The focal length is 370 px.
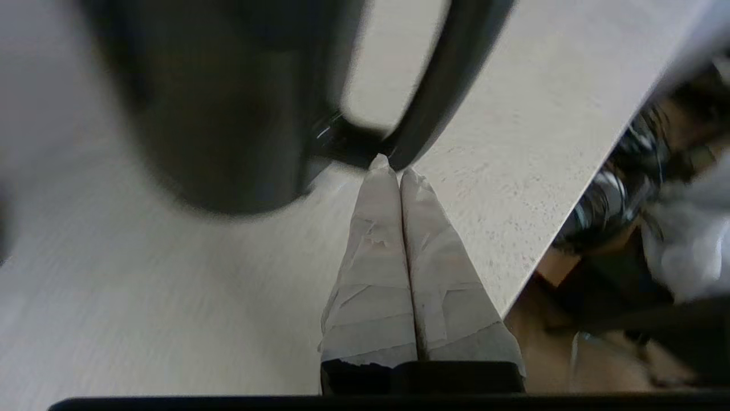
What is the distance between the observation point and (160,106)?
0.474 feet

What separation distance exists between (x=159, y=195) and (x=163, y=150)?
0.211ft

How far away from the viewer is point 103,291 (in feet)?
0.619

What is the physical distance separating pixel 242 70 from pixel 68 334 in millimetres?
157

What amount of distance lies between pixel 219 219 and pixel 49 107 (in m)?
0.125

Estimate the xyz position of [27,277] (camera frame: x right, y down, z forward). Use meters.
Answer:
(-0.170, 0.036, 0.182)

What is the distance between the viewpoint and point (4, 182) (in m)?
0.197

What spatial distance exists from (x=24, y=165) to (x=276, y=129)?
6.42 inches

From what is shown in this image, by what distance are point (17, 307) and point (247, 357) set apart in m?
0.111

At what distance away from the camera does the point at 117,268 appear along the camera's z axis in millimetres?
195

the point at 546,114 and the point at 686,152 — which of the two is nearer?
the point at 546,114

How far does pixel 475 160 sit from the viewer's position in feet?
1.069

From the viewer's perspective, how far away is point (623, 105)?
43.1 cm

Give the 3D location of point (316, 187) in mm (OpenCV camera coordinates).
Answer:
(-35, -13, 253)

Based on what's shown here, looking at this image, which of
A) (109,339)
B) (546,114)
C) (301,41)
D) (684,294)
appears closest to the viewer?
(301,41)

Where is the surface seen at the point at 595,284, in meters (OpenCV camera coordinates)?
(0.638, 0.218, 1.019)

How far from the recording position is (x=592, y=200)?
961mm

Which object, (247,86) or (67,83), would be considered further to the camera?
(67,83)

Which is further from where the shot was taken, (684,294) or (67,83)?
(684,294)

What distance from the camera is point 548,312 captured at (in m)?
1.129

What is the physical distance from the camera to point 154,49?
12.4cm

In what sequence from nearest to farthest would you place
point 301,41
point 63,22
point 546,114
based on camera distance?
point 301,41 → point 63,22 → point 546,114

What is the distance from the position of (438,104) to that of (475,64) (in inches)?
0.77
